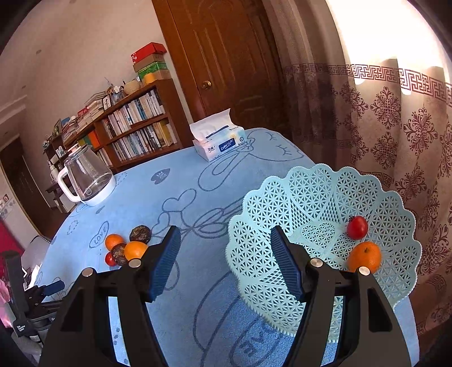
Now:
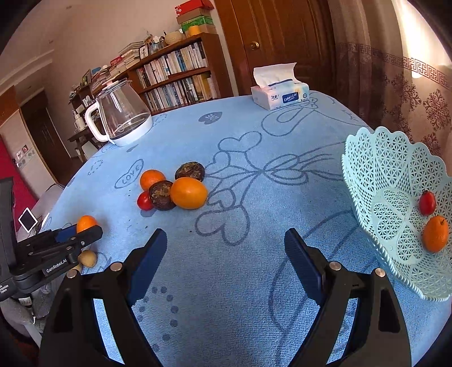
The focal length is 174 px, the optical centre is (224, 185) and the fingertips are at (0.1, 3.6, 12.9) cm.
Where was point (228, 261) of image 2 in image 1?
[164, 303]
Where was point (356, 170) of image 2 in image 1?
[263, 219]
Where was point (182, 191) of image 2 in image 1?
[131, 252]
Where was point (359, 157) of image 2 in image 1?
[267, 205]
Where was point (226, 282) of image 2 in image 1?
[162, 317]
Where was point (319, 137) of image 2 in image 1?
[246, 185]
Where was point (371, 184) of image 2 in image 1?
[286, 225]
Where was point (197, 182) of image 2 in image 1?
[142, 244]
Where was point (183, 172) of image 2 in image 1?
[134, 235]
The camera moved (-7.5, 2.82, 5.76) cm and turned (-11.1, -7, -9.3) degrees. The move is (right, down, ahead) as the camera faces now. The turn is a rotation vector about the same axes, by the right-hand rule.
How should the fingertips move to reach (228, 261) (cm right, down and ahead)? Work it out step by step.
In image 1: (164, 303)
Lens distortion: too large to triangulate
Depth by eye ≈ 15.0 cm
Right of the camera ≈ 0.4 cm
Down from the camera ≈ 7.1 cm
From the fingertips = (right, down, depth) - fingertips = (0.4, 7.1, 15.0) - (0.1, 3.6, 12.9) = (0.3, 3.5, 2.1) cm
Is that point where the fingertips would close? no
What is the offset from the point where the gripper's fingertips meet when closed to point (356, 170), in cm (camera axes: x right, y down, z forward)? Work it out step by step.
In image 1: (263, 219)
Lens distortion: too large to triangulate
Depth by eye ≈ 15.0 cm
Right of the camera ≈ 14.6 cm
Down from the camera ≈ -1.6 cm
From the fingertips = (right, down, depth) - fingertips = (14.6, -1.6, 15.0) - (0.1, 3.6, 12.9) = (14.5, -5.2, 2.1) cm
Is that point where the fingertips would close? no
